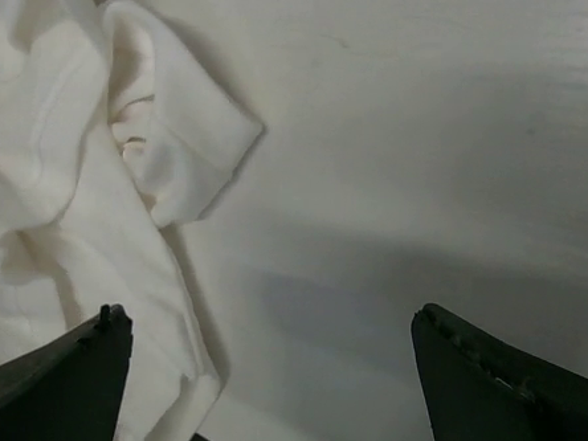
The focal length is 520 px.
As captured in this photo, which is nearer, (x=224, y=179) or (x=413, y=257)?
(x=413, y=257)

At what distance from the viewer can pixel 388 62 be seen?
155mm

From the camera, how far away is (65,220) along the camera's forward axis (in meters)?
0.236

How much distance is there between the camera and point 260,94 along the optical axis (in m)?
0.184

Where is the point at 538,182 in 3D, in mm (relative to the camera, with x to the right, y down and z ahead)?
(63, -10, 136)

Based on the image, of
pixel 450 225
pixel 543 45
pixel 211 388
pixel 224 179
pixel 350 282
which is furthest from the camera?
pixel 211 388

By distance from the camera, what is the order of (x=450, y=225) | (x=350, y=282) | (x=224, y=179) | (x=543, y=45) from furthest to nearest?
(x=224, y=179)
(x=350, y=282)
(x=450, y=225)
(x=543, y=45)

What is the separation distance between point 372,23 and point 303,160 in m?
0.048

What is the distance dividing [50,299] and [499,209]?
204mm

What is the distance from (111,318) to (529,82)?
12.1 cm

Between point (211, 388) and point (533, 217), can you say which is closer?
point (533, 217)

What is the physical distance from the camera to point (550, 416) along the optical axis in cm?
7.5

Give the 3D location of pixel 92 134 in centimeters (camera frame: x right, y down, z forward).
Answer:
(-8.4, -3.6, 21.4)

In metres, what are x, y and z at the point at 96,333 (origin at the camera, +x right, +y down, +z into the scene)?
(-0.045, 0.026, 0.117)

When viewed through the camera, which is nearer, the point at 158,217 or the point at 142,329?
the point at 158,217

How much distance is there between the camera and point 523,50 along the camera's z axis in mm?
133

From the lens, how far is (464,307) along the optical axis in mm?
153

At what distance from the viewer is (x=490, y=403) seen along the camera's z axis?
9.6cm

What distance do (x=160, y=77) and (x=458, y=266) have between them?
0.119 meters

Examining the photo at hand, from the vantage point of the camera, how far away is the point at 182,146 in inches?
7.57

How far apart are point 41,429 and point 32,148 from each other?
17.0 centimetres

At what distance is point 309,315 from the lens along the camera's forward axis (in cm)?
18.7

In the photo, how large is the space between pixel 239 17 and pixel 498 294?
125 millimetres
